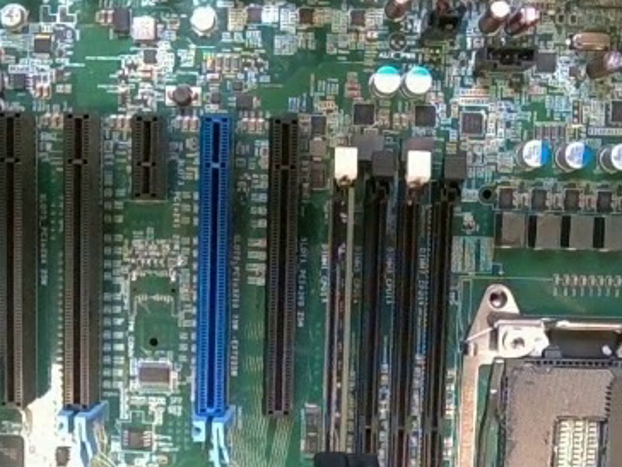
**What's the z-distance of the point at (523,82) from the camera?**
8.3 inches

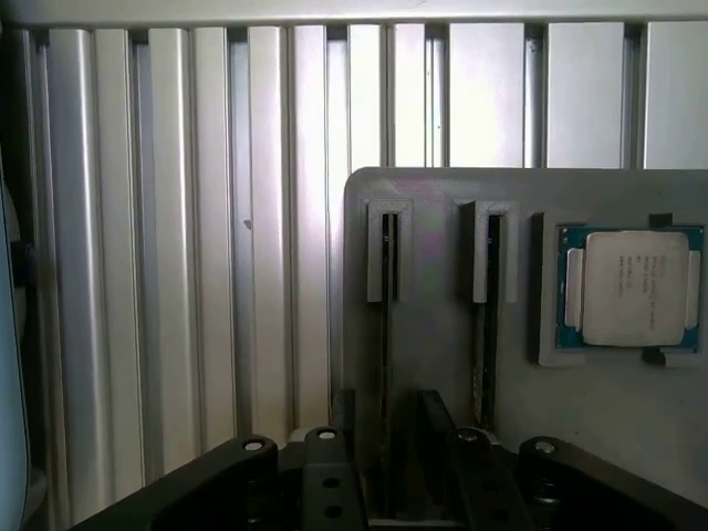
**What's the z-distance of the point at (321,236) from the camera?**
7.1 inches

